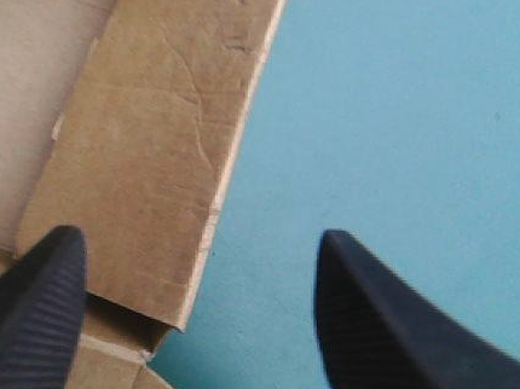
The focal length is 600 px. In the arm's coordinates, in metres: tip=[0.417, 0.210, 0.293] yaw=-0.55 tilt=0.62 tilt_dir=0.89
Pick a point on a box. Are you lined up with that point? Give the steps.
Box: pixel (44, 25)
Going straight down, the gripper lands at: (159, 265)
Gap right in the picture ≈ -0.070 m
Gap up in the picture ≈ 0.130 m
Picture right, in the arm's axes = (cos(yaw), sin(yaw)) = (cos(-0.55), sin(-0.55)) = (0.853, -0.523)
Picture up, in the arm's axes = (-sin(yaw), cos(yaw)) = (0.523, 0.853)
Move = gap right × picture right + gap up × picture up = -0.070 × (0.853, -0.523) + 0.130 × (0.523, 0.853) = (0.008, 0.148) m
Target = tip + move = (0.417, 0.210) + (0.008, 0.148) = (0.425, 0.358) m
Distance to move = √(0.008² + 0.148²) = 0.148 m
Lined up (within 0.02 m)? 0.148 ≥ 0.02, so no
